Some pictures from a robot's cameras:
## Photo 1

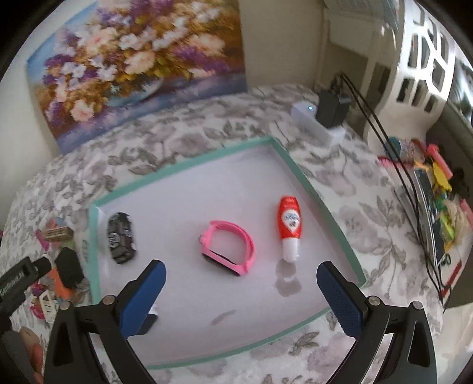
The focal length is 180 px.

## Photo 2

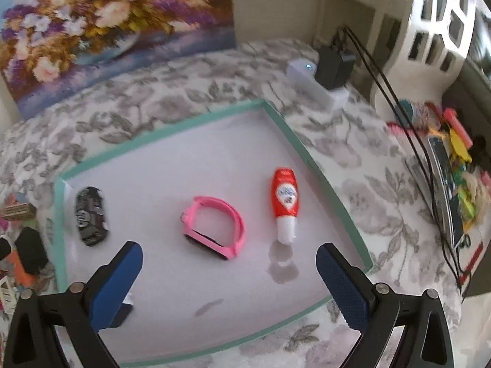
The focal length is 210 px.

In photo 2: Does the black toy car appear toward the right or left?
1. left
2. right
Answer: 1. left
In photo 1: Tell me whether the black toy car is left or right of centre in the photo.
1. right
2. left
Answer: 2. left
